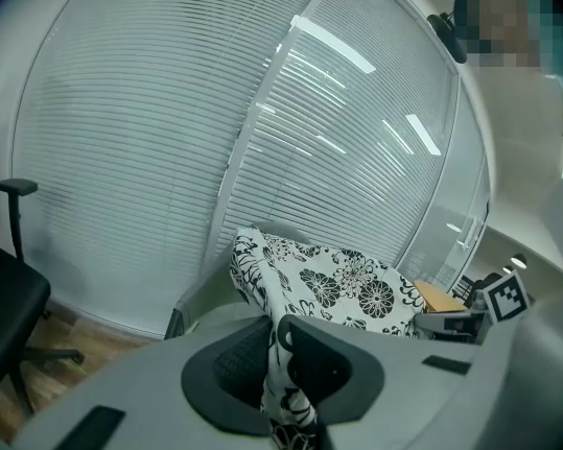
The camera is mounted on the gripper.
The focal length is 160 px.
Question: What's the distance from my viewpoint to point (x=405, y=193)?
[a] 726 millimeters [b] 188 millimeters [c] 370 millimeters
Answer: a

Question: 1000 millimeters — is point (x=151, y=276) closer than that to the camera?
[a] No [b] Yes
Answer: b

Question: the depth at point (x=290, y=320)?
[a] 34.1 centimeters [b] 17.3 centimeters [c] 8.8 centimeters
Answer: c

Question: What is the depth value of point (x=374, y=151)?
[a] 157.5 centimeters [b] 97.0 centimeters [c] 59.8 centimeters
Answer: c

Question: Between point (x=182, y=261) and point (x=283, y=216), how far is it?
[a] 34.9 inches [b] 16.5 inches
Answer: b

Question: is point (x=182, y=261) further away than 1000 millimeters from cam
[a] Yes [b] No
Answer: b

